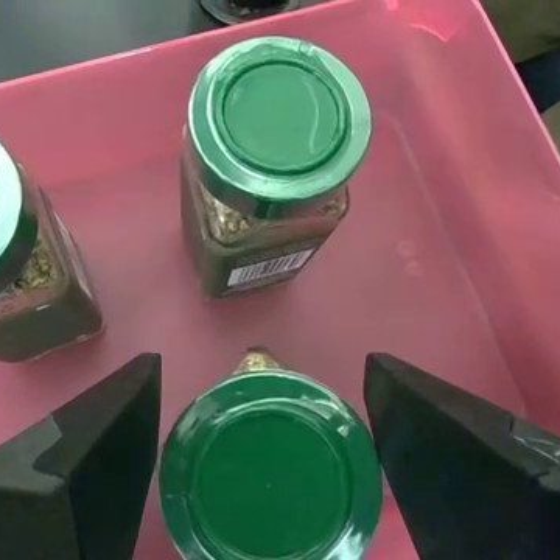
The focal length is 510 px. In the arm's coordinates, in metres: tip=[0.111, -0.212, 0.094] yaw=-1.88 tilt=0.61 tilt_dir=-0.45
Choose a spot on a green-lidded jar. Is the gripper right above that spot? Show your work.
Green-lidded jar: pixel (269, 476)
Spot straight below the gripper: (265, 372)
Error right in the image ≈ -0.003 m
Error up in the image ≈ -0.020 m
Image right, in the arm's axes = (cos(yaw), sin(yaw)) = (cos(-1.88), sin(-1.88)) = (-0.304, -0.953)
Image up, in the arm's axes = (-sin(yaw), cos(yaw)) = (0.953, -0.304)
Move = error right × image right + error up × image up = -0.003 × (-0.304, -0.953) + (-0.020) × (0.953, -0.304) = (-0.018, 0.009) m
New position = tip + move = (0.111, -0.212) + (-0.018, 0.009) = (0.093, -0.203) m
Distance to move = √((-0.018)² + 0.009²) = 0.02012 m
Lined up (within 0.02 m)? 0.02012 ≥ 0.02, so no
